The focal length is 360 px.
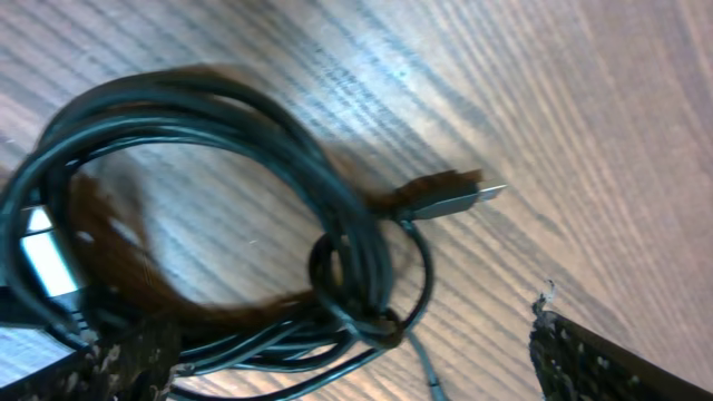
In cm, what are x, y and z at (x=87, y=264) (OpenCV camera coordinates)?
(-9.4, 2.2, 12.4)

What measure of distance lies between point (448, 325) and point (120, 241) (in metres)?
0.156

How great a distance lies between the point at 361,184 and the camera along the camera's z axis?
152 millimetres

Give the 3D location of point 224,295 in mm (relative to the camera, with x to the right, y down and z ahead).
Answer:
(-57, 40, 155)

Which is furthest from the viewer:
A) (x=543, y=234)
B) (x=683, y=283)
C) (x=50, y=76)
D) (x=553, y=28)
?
(x=683, y=283)

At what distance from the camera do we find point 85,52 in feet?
0.380

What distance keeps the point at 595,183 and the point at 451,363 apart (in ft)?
0.397

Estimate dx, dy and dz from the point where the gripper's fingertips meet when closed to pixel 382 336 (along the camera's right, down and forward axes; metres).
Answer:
(0.011, 0.023, 0.057)

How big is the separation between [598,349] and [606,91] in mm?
138

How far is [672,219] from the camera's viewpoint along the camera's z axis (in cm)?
20.0

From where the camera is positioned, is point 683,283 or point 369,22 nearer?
point 369,22

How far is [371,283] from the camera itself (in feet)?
0.480

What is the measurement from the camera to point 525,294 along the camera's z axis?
19.4 cm

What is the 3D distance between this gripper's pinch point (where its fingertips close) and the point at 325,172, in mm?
61

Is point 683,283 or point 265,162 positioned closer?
point 265,162

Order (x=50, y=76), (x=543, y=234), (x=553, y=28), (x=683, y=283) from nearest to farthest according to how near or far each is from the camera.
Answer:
(x=50, y=76), (x=553, y=28), (x=543, y=234), (x=683, y=283)

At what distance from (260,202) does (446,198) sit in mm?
77

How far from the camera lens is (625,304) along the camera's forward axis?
21.5 centimetres

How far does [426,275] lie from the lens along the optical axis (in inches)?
6.70

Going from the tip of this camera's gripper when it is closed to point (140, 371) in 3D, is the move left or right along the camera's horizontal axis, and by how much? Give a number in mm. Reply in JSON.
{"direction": "left", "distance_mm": 47}

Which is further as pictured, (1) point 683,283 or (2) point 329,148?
(1) point 683,283

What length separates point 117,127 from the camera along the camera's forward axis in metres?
0.114

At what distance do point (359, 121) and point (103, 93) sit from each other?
0.088 metres

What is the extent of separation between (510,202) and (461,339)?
79mm

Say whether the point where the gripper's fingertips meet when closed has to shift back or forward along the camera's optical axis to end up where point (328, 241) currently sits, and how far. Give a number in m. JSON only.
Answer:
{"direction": "forward", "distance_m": 0.053}

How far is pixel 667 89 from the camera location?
0.171 m

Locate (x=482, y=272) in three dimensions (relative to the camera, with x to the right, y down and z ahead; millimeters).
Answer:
(63, 36, 182)
